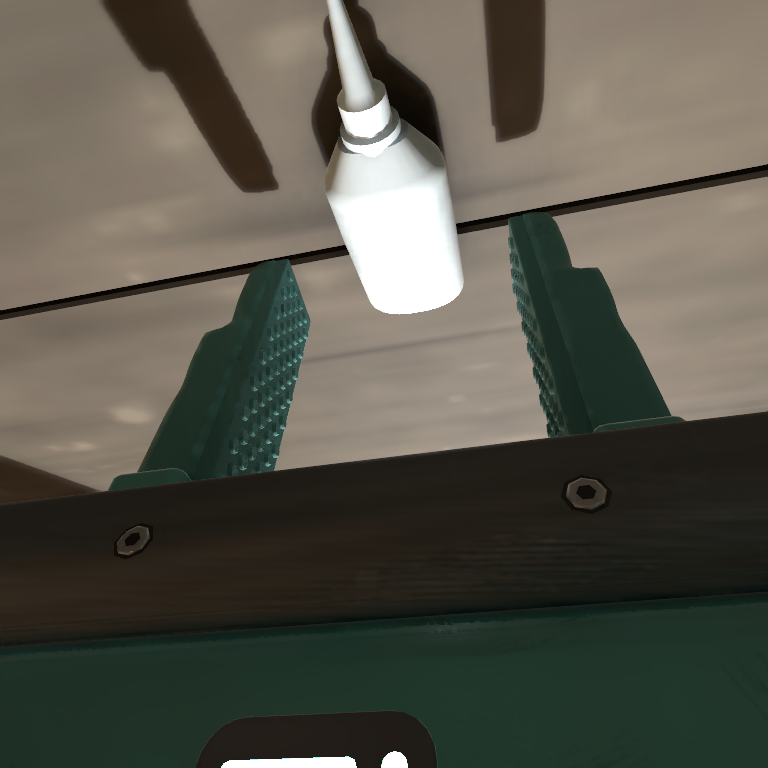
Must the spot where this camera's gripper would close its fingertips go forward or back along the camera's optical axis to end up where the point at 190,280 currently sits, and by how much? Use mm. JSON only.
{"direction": "forward", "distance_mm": 35}

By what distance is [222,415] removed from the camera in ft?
0.34

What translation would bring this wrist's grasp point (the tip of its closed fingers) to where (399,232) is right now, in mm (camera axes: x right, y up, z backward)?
(-1, 8, 8)

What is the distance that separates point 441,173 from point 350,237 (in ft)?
0.09

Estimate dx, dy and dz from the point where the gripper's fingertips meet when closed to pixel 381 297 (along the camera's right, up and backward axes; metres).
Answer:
(-0.005, -0.004, -0.017)

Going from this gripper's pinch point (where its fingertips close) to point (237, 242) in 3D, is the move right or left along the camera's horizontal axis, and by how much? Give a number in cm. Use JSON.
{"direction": "left", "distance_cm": 4.7}

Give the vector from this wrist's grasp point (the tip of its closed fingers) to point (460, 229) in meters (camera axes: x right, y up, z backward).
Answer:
(0.017, 0.016, -0.020)

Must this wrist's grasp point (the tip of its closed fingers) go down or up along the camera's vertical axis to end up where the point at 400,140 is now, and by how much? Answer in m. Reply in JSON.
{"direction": "up", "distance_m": 0.024}

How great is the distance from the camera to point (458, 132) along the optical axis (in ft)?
0.46

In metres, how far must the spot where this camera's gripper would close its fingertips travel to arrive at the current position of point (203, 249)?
0.06

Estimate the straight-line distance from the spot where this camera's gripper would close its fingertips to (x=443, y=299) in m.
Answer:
0.02

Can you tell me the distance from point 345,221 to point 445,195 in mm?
25

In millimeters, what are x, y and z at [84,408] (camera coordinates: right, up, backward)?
(-131, -11, -255)

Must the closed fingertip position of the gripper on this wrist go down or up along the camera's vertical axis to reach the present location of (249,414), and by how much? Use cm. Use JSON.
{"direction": "down", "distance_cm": 3.4}

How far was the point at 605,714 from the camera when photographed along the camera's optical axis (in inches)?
1.69

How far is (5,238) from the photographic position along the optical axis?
0.16 m

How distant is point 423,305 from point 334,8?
0.08 m

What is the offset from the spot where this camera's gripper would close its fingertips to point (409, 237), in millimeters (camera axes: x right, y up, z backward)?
(2, 8, 6)

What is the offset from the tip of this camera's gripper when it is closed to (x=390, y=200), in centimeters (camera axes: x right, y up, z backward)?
(-0.3, 1.3, 1.6)

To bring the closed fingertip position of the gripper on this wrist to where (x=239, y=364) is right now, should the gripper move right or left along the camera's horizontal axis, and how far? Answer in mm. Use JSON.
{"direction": "left", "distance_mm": 33}
